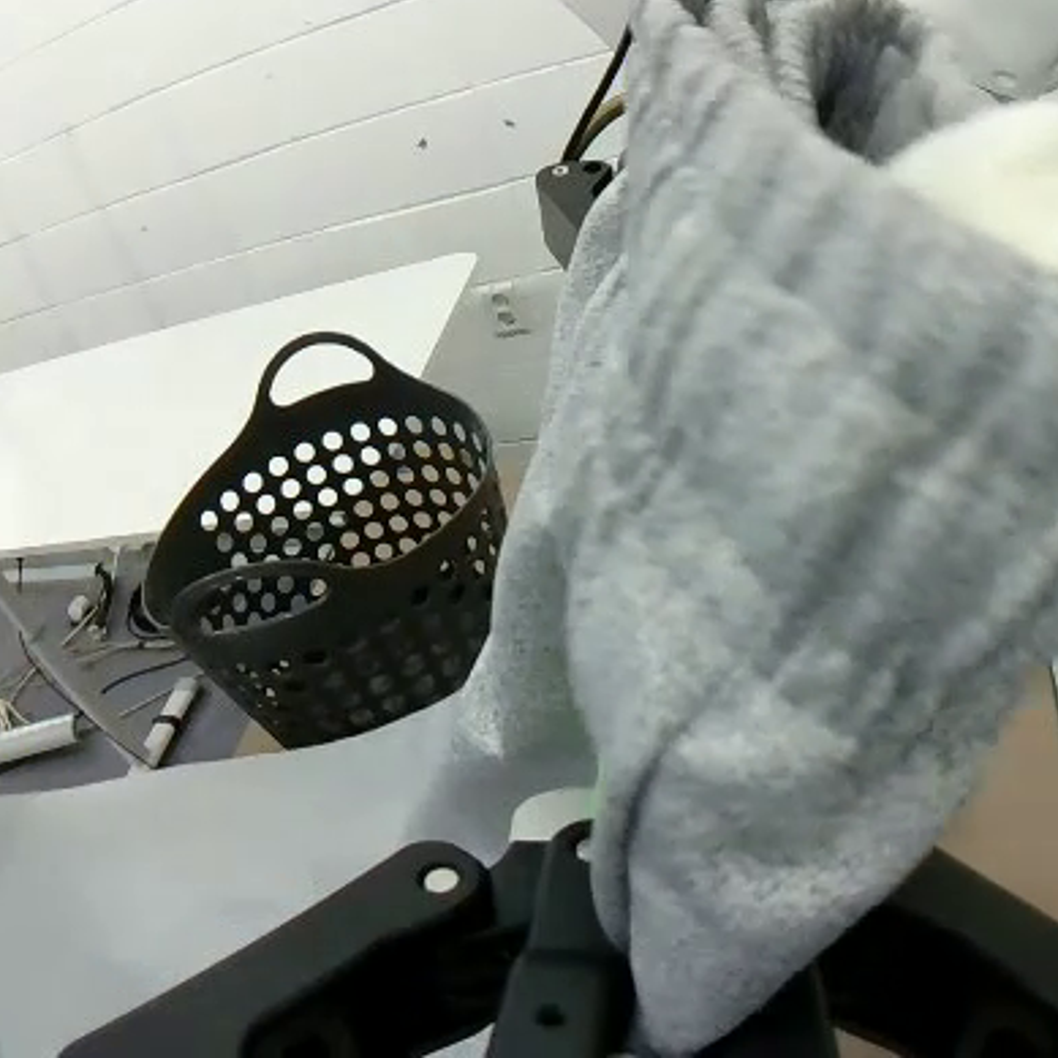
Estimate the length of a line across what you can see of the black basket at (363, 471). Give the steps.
True size ≈ 23.7 cm
Edge pixels: (246, 711), (447, 395)
Size in pixels = √((447 - 246)² + (711 - 395)²) = 375 px
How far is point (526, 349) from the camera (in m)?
1.93
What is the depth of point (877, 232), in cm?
6.1
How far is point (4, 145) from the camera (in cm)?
190.0
